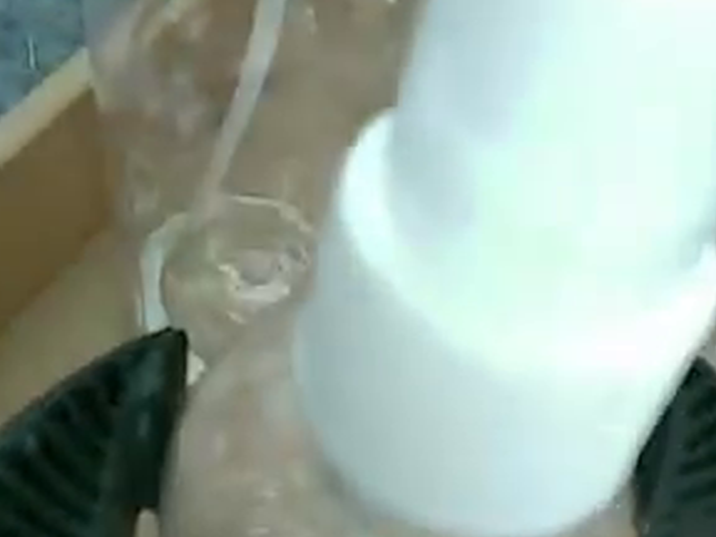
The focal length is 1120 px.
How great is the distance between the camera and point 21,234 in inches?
6.70

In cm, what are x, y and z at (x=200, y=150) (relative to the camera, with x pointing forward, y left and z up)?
(12.2, 1.7, 1.3)

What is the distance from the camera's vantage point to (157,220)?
136mm

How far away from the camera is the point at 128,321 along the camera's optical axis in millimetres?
188

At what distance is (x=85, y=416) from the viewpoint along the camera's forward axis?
10.2cm

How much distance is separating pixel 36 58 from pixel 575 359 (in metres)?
0.169

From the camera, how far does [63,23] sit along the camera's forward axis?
0.213 metres

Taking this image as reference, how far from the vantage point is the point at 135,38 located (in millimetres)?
112

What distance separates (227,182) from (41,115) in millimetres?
46

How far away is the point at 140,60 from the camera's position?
114 millimetres

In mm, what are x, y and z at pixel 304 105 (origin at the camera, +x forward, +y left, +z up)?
(116, 6, 17)

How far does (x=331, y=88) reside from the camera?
0.375ft

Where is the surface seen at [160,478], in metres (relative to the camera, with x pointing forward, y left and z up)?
(0.104, 0.018, -0.019)

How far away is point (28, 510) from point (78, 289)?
0.101 m

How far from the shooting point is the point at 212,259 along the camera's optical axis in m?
0.139
